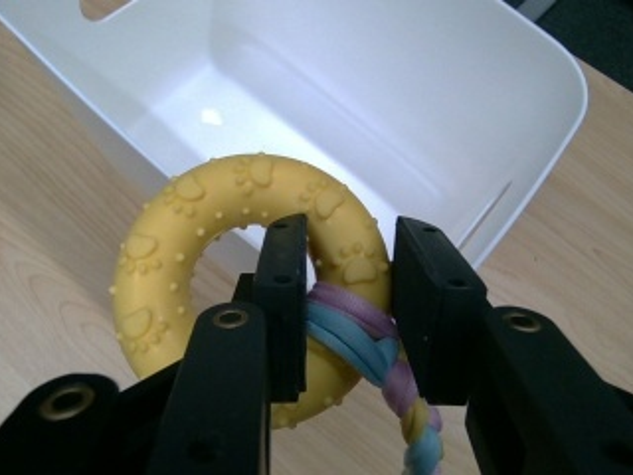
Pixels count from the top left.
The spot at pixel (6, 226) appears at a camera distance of 11.9 inches.
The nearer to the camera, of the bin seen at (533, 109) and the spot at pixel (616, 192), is the bin seen at (533, 109).
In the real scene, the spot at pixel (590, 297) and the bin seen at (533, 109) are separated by 7.0 inches, point to point.
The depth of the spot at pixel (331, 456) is 10.7 inches.
